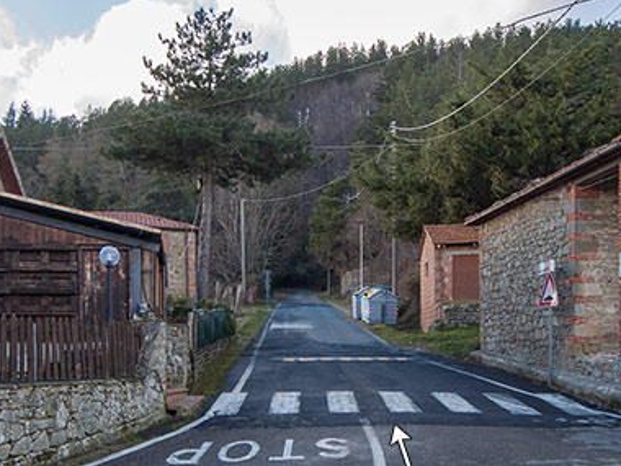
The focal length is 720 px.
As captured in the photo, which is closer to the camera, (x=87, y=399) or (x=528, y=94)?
(x=87, y=399)

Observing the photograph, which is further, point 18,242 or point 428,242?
point 428,242

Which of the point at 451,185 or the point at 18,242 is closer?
the point at 18,242

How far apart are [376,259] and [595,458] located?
173 ft

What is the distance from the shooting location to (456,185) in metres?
30.4

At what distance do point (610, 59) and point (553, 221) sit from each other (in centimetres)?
1172

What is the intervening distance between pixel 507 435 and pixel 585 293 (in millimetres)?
7158

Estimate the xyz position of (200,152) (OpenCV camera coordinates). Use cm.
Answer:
(-463, -334, 3064)

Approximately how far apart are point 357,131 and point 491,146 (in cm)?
3295

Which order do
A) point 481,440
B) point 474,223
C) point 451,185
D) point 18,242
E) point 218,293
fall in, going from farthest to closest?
1. point 218,293
2. point 451,185
3. point 474,223
4. point 18,242
5. point 481,440

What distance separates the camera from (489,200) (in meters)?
30.9

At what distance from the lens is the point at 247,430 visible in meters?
10.3

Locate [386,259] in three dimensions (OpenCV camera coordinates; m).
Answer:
(6.16, 2.15, 57.85)

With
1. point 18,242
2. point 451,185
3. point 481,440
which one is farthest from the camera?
point 451,185

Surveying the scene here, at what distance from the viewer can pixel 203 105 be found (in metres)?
32.4

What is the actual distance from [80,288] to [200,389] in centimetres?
352

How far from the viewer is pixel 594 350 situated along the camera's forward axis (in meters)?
15.4

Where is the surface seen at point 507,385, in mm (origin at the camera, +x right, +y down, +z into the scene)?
(4458, 3441, 15949)

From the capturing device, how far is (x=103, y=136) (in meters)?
46.5

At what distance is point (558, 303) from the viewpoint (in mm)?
15661

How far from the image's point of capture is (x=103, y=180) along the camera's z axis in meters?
52.3

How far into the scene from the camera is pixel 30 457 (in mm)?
8330

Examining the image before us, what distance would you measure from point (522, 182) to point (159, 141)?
14.9m
